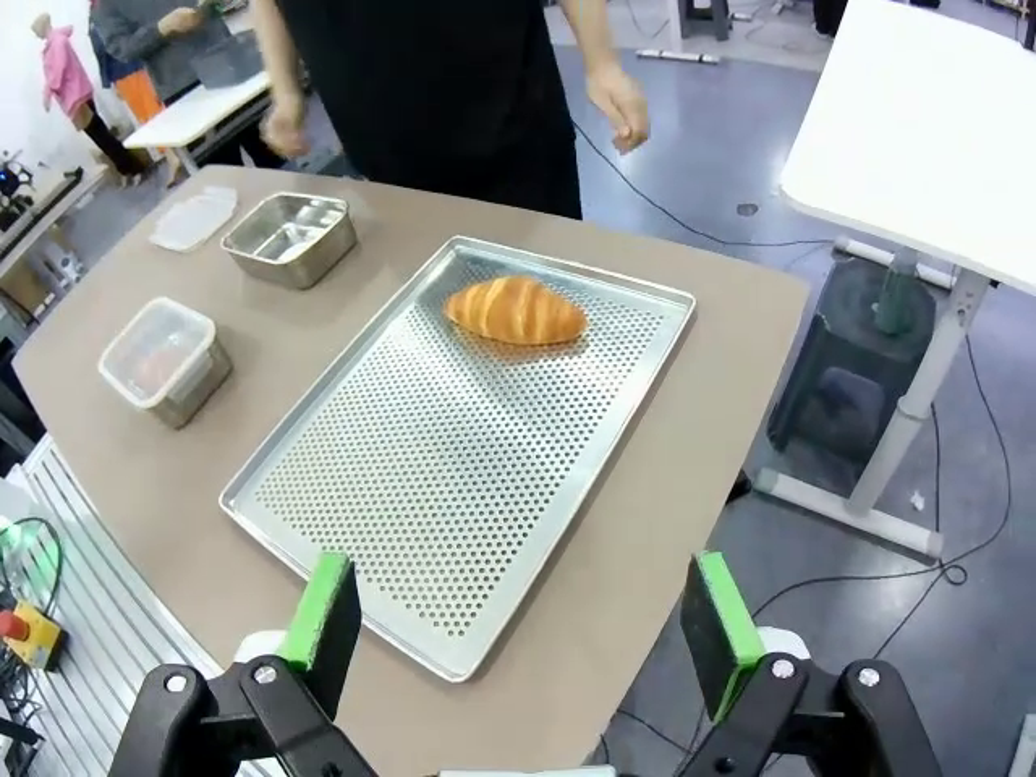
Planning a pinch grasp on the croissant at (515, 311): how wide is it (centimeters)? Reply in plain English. Edge to edge, the croissant at (515, 311) spans 6.3 cm.
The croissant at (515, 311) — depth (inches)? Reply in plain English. The croissant at (515, 311) lies at roughly 21.1 in from the camera.
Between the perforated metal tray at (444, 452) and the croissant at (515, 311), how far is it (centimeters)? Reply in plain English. The perforated metal tray at (444, 452) lies at a distance from the croissant at (515, 311) of about 14.5 cm.
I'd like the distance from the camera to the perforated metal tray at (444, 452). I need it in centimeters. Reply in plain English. In camera coordinates, the perforated metal tray at (444, 452) has a depth of 50.6 cm.
